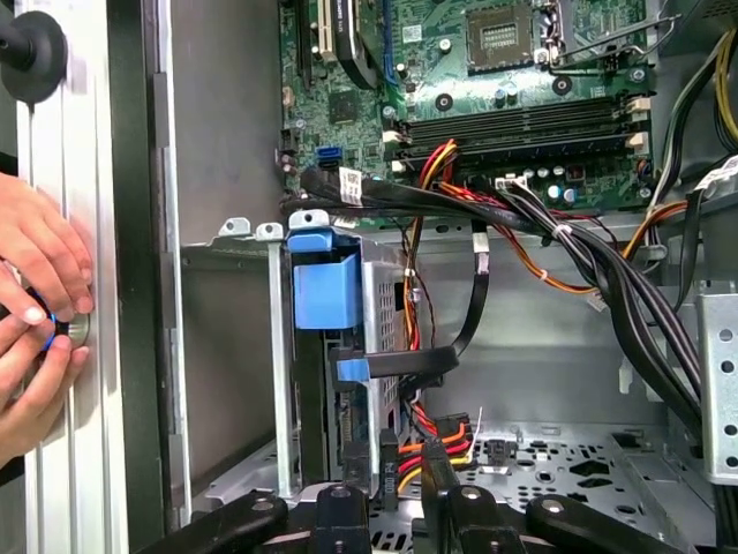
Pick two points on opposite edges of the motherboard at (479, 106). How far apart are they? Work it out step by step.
Actual span ≈ 24.0 cm
Edge pixels: (283, 106), (649, 106)
Apparent span = 649 - 283 = 366 px
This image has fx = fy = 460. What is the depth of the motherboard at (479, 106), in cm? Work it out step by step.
Depth = focal length * actual span / apparent span = 460 * 24.0 / 366 = 30.2 cm
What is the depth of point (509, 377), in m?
0.32
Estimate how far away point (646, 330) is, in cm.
18.6
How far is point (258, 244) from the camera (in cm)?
20.7
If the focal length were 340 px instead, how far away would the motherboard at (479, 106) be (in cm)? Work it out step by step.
Depth = focal length * actual span / apparent span = 340 * 24.0 / 366 = 22.3 cm
